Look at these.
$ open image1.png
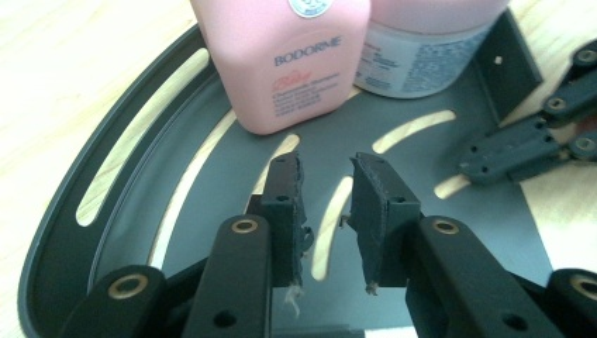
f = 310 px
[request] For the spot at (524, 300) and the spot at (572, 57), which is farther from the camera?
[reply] the spot at (572, 57)
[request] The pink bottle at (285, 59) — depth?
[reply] 12.0 centimetres
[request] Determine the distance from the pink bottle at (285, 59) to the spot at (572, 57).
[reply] 12.8 centimetres
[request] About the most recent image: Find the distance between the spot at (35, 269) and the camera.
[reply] 11.3 centimetres
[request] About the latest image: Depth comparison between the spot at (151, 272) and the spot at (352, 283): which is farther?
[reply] the spot at (352, 283)
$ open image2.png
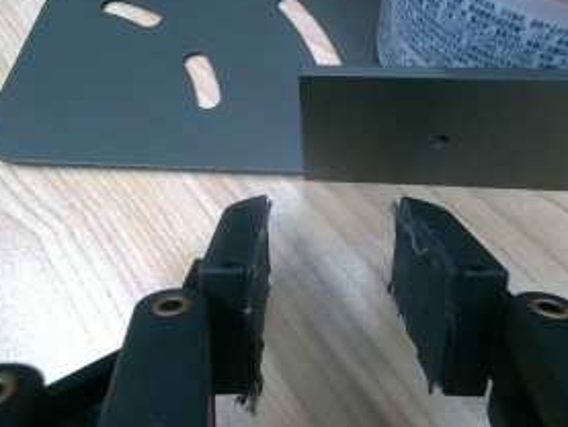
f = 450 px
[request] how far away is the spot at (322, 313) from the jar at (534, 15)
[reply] 7.8 centimetres
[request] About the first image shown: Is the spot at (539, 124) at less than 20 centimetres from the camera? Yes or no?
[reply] yes
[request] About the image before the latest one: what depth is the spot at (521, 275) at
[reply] 14.2 centimetres
